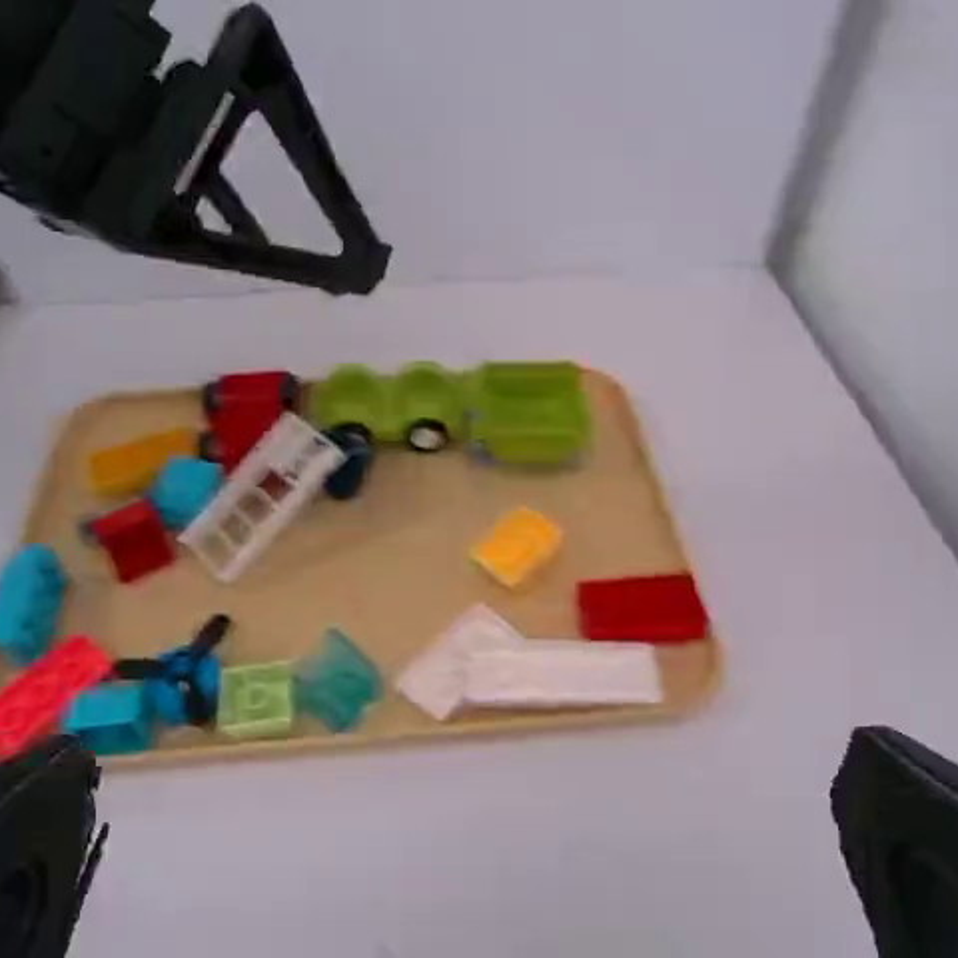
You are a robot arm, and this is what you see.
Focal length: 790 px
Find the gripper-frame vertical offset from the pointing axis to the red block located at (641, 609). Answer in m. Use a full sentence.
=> For the arm to point straight at the red block located at (641, 609), its up/down shift in the tool frame is 0.163 metres down.
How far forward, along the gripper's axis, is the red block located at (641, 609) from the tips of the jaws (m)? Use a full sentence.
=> Measured along the approach axis, the fingertips are short of the red block located at (641, 609) by 0.271 metres.
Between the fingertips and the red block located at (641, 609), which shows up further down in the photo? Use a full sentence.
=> The fingertips are further down in the photo.
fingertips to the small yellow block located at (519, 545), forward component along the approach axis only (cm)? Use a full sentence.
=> Only counting the approach direction, the small yellow block located at (519, 545) is forward of the fingertip plane by 31.1 centimetres.
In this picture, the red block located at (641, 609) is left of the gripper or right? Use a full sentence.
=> For alignment with the red block located at (641, 609), the direction of travel is right.
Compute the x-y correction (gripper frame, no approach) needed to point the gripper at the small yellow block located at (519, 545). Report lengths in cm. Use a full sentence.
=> To center the small yellow block located at (519, 545) on the tool axis, the gripper moves 2.8 centimetres to the right and 14.8 centimetres down.
